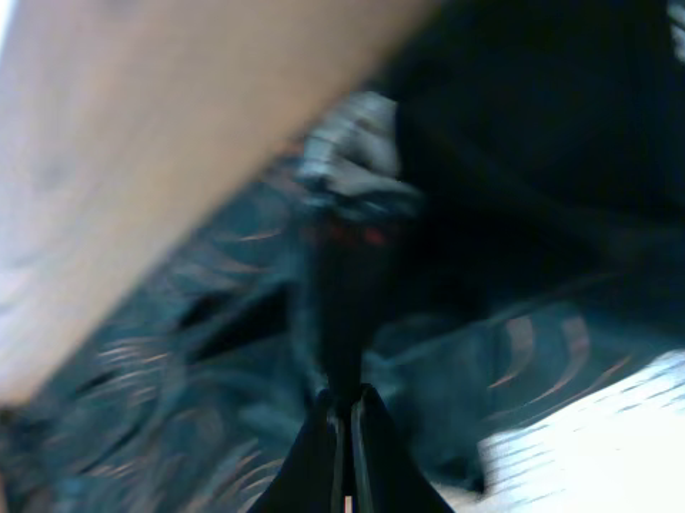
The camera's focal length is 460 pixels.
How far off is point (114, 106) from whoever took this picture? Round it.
0.25 metres.
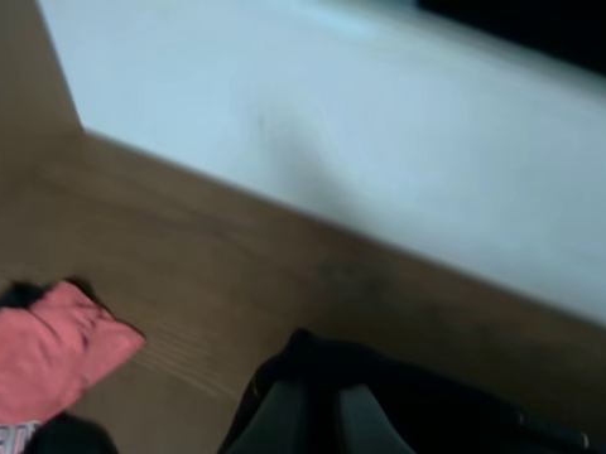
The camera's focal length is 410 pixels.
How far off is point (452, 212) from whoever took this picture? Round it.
0.65 metres.
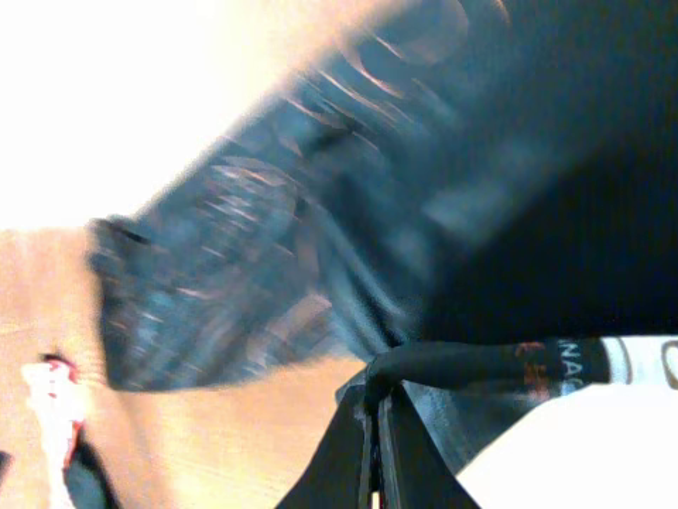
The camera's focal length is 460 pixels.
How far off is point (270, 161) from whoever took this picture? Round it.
0.26 metres.
